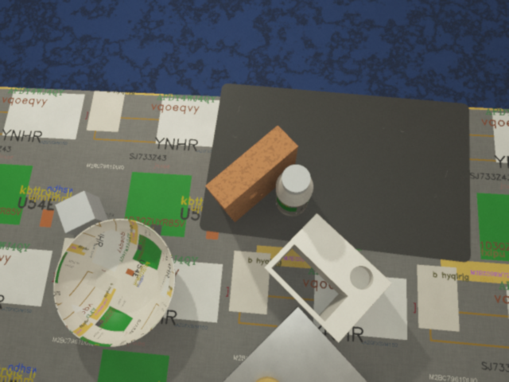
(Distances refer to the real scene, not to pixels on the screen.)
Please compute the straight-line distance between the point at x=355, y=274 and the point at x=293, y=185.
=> 133 mm.
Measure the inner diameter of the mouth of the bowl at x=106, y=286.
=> 147 mm.
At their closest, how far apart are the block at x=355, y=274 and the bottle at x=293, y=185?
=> 17 mm.
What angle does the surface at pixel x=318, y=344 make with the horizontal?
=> 0°.
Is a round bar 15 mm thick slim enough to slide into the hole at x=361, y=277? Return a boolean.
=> True
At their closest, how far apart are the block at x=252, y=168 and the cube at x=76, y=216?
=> 153 mm.
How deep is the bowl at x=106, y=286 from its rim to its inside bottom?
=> 39 mm.
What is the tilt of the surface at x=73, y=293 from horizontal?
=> 48°.
